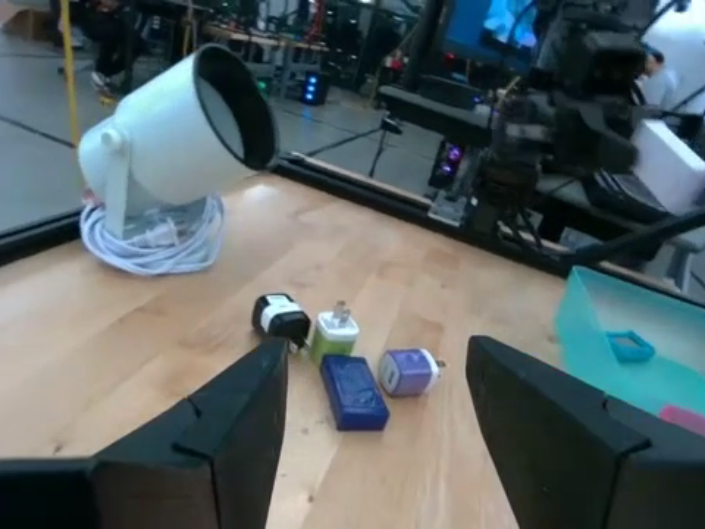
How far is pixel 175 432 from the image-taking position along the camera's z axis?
0.063 meters

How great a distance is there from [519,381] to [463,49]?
3.954ft

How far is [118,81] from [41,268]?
15.903 feet

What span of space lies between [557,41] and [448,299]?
286 mm

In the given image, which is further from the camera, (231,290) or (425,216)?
(425,216)

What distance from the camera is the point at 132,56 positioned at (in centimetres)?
432.1

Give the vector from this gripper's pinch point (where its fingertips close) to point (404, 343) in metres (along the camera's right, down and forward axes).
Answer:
(0.042, 0.052, 0.327)

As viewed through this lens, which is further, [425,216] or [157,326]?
[425,216]

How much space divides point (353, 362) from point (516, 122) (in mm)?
264

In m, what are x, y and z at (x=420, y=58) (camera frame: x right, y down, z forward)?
(0.166, -0.505, 1.176)

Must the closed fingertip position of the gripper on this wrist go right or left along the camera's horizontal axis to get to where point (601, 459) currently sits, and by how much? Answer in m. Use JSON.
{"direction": "right", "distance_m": 0.027}

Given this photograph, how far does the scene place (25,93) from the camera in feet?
12.348

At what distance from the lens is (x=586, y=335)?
449mm

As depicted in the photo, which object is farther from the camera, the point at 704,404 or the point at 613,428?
the point at 704,404

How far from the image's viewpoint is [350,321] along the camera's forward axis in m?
0.380

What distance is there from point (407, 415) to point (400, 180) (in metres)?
3.308

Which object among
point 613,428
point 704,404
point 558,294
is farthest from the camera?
point 558,294

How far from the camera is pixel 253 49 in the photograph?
485.8 centimetres

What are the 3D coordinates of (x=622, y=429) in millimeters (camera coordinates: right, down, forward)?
(36, 22, 65)

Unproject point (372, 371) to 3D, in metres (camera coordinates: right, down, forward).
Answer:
(0.016, 0.086, 0.384)

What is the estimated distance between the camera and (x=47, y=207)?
7.299ft

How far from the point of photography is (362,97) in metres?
5.440

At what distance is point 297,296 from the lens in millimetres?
457

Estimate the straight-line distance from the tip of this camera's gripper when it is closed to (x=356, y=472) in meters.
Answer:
0.210

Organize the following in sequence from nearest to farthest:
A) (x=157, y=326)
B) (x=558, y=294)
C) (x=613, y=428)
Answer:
(x=613, y=428) → (x=157, y=326) → (x=558, y=294)

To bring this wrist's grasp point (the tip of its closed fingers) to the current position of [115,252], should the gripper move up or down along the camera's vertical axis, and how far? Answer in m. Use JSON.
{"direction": "up", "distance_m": 0.031}

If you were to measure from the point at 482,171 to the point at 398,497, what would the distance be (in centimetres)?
54.1
